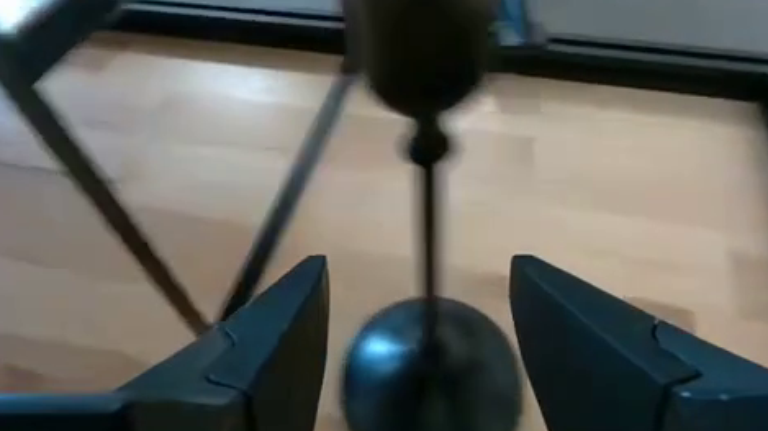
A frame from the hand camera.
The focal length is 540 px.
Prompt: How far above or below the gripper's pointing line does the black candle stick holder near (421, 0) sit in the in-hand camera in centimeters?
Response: up by 5.5

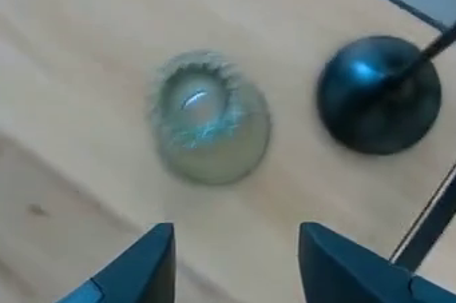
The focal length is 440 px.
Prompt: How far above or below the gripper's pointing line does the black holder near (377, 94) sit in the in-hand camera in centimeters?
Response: up by 1.4

